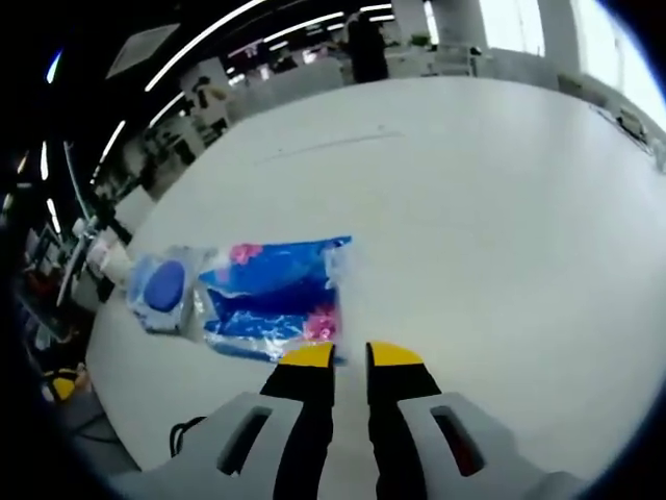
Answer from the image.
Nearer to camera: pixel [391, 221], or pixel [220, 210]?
Pretty sure it's pixel [391, 221].

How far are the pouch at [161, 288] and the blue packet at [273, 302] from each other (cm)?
Around 19.9 centimetres, point to point.

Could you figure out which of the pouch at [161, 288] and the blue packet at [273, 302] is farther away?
The pouch lies farther out.

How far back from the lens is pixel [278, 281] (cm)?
Looks like 15.3 centimetres.

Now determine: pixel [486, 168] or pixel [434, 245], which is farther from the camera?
Pixel [486, 168] is farther.

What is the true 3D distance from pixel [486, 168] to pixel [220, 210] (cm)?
Approximately 38.3 centimetres.

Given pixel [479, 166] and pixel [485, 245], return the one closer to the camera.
I'd say pixel [485, 245].

